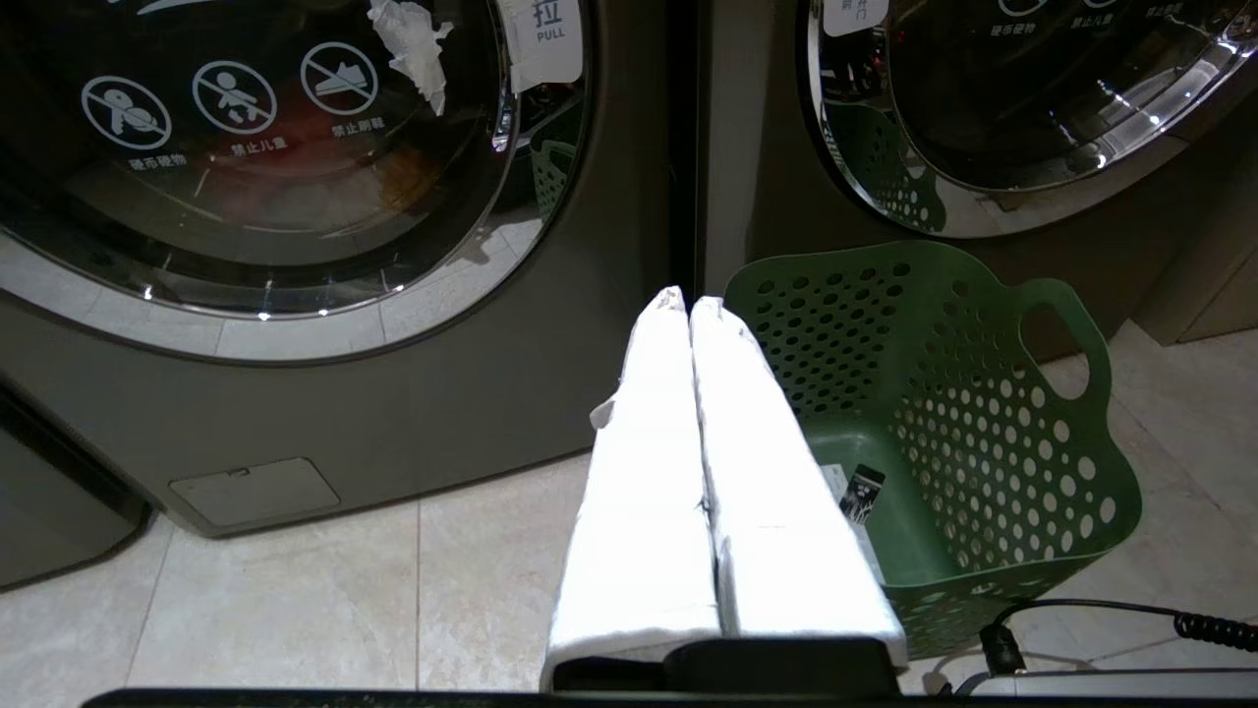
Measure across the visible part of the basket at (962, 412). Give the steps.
True span ≈ 36.8 cm
Edge pixels: (874, 244), (1054, 586)
Span in pixels = √((1054 - 874)² + (586 - 244)²) = 386 px
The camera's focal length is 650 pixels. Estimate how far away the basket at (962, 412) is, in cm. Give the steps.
Depth = focal length · true span / span in pixels = 650 · 36.8 / 386 = 62.0 cm
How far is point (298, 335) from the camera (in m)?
0.639
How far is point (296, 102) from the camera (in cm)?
49.8
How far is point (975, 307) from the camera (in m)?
0.681
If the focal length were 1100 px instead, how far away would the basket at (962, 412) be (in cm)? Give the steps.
Depth = focal length · true span / span in pixels = 1100 · 36.8 / 386 = 104.9 cm
